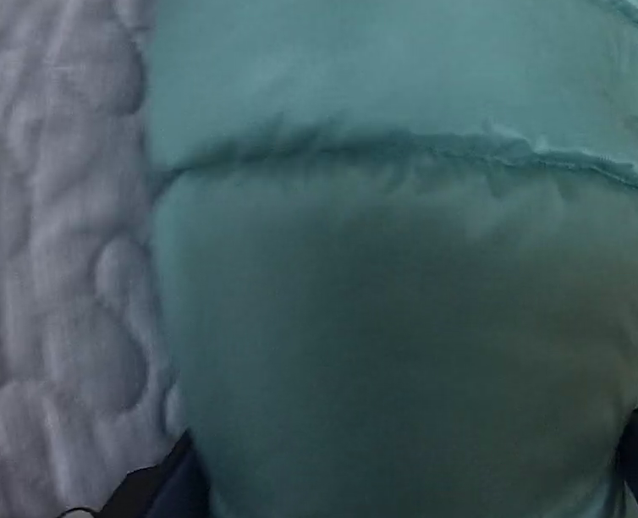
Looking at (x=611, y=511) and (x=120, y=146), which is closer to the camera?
(x=611, y=511)

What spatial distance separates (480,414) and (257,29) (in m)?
0.078

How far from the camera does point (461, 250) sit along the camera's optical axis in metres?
0.080

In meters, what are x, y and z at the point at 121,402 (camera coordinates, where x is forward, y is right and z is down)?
(0.104, -0.045, 0.031)

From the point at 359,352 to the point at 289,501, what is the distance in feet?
0.106

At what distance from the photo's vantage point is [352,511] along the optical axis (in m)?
0.085

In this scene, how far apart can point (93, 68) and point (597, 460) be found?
140 millimetres

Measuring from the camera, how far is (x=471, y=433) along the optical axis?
82mm

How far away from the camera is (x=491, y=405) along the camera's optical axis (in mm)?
82

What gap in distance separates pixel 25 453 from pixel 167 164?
0.064m

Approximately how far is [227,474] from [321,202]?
0.184 feet

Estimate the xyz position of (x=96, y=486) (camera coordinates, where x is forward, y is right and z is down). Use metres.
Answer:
(0.096, -0.050, 0.047)

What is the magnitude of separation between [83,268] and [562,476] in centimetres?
10.6

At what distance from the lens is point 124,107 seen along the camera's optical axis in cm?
11.2

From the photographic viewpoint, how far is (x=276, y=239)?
0.084m

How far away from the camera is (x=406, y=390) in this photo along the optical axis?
8.2 cm

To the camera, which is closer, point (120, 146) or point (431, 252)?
point (431, 252)

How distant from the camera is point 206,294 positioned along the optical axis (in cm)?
9.1

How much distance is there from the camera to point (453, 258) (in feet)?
0.263

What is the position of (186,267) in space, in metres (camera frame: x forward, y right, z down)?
(0.093, -0.025, 0.001)

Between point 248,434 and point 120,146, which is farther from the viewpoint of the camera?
point 120,146
